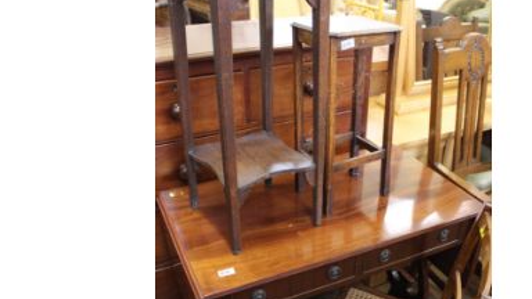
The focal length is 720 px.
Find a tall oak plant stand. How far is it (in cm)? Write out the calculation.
Pixel: (362, 60)
Opposite edges: (331, 212), (348, 15)
Size in the image = sqrt((348 - 331)^2 + (212 - 15)^2) = 198 px
Physical size: about 50.6 cm
Distance from the camera = focal length * physical size / size in the image = 720 * 50.6 / 198 = 184.0 cm
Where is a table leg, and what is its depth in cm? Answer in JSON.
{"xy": [223, 92], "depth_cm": 164.4}
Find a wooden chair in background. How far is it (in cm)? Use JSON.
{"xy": [463, 139], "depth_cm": 247.0}
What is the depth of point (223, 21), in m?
1.575
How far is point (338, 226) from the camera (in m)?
1.925
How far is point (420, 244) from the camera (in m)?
1.997
